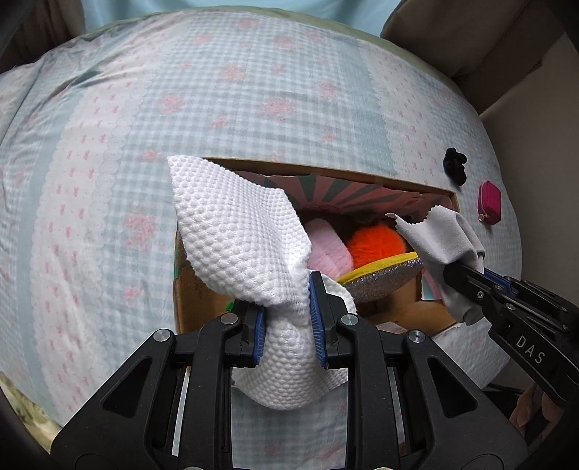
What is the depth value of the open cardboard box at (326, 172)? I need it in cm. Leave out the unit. 19.4
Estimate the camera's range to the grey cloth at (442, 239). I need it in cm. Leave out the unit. 13.1
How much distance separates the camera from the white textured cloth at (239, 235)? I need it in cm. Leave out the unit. 9.1
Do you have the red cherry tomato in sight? No.
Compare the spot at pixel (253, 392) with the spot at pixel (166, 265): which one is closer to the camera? spot at pixel (253, 392)
